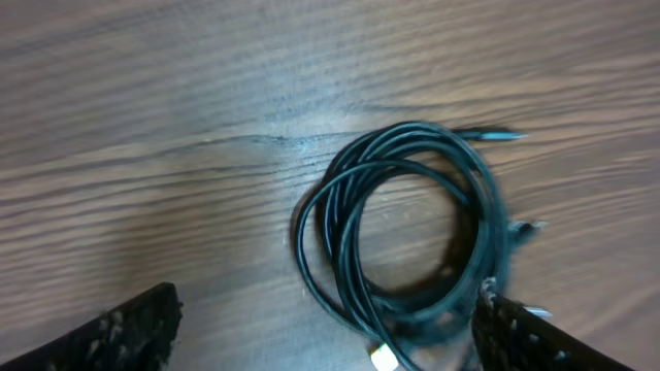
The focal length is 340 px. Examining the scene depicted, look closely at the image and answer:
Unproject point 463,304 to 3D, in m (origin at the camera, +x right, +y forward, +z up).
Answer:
(0.079, 0.200, -0.071)

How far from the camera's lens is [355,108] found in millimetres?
188

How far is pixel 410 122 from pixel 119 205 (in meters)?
0.158

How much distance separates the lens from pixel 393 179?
19.4 cm

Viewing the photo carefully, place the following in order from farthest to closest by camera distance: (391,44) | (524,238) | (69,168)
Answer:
(524,238) > (391,44) > (69,168)

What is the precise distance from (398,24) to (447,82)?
0.045 meters

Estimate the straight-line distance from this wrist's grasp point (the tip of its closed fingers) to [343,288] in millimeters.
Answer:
84

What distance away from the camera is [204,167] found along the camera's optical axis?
17.1cm

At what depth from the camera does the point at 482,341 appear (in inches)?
3.56

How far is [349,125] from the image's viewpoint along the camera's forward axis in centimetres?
18.8

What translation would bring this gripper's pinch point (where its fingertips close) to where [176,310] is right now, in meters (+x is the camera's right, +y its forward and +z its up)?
(-0.043, 0.000, -0.002)

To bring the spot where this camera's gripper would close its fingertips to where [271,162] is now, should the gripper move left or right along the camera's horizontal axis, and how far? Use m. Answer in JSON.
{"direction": "left", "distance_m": 0.031}

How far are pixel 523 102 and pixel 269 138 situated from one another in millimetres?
162

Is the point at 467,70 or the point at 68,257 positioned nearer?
the point at 68,257

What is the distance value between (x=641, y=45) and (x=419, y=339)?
0.257 m

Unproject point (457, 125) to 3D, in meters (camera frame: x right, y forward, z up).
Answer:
(0.077, 0.203, 0.037)

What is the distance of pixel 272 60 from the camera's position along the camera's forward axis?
178mm

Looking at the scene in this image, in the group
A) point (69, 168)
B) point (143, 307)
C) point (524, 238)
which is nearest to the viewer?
point (143, 307)

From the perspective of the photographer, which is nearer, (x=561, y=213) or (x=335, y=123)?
(x=335, y=123)

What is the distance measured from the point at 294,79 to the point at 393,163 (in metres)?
0.070

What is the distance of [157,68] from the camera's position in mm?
165

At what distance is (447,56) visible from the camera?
201 mm

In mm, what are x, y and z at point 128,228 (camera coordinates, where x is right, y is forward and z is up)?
(-99, 163, -21)

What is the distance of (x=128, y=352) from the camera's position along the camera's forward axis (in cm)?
7.2

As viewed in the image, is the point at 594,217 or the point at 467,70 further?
the point at 594,217

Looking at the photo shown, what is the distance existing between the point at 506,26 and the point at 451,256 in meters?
0.149

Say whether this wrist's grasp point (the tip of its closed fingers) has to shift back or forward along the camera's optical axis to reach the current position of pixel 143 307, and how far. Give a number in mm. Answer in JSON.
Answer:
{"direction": "back", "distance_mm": 18}
